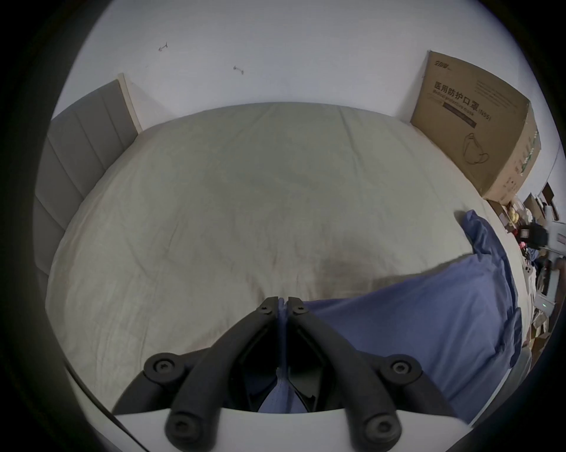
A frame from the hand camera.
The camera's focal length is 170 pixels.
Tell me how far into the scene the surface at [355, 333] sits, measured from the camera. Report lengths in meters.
0.144 m

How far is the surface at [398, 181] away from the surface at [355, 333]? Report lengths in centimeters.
31.2 cm

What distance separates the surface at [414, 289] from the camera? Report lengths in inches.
6.5 in

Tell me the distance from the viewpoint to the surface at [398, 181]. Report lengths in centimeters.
29.6 cm

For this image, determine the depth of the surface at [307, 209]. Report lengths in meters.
0.245 m

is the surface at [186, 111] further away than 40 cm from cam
yes

